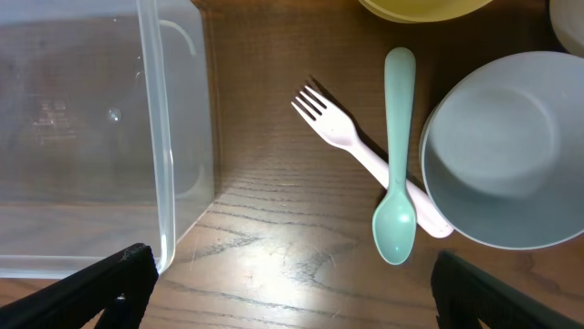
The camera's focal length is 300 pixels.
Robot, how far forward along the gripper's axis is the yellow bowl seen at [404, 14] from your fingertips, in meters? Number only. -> 0.156
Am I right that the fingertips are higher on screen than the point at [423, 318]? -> yes
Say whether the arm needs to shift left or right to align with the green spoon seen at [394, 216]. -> right
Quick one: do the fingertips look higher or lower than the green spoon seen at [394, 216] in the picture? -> lower
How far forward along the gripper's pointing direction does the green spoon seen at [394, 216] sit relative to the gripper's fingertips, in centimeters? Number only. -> 12.2
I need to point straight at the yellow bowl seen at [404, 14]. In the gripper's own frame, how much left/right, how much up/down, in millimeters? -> right 79 / up 80
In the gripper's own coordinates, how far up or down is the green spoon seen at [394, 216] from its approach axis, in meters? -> down 0.063
